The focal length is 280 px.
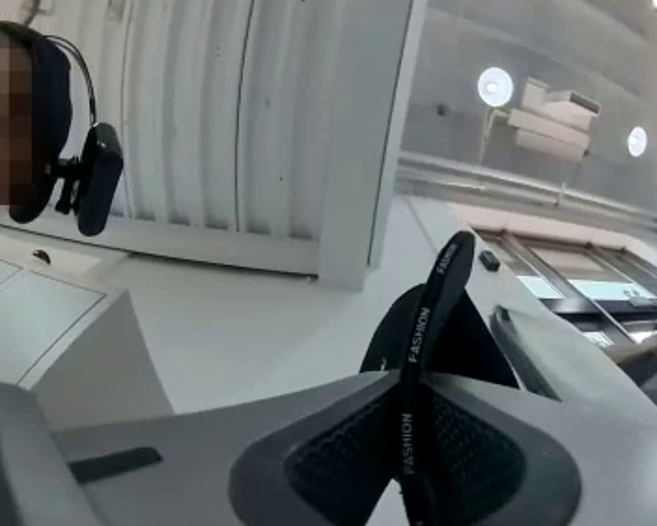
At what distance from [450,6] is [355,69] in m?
4.21

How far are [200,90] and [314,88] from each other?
23.56 inches

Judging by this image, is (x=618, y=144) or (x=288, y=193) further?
(x=618, y=144)

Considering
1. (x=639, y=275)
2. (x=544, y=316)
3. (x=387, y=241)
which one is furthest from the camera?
(x=639, y=275)

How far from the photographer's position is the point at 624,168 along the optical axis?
339.1 cm

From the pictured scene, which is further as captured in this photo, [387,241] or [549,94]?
[549,94]

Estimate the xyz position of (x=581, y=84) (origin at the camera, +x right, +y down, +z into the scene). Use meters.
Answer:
(4.366, -3.280, 3.129)

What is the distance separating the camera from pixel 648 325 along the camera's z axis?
1479 mm

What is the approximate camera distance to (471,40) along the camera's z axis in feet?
10.73

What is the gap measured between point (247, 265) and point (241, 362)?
23.61 inches

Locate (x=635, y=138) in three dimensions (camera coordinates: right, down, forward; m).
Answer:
(4.978, -2.071, 2.605)

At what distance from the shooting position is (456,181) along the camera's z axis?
10.892 ft

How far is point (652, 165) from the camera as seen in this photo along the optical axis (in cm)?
302.9

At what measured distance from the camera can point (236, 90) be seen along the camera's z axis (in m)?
1.30

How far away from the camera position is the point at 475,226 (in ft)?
11.08

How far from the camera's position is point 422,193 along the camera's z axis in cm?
341.9

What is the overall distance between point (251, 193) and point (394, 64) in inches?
38.63
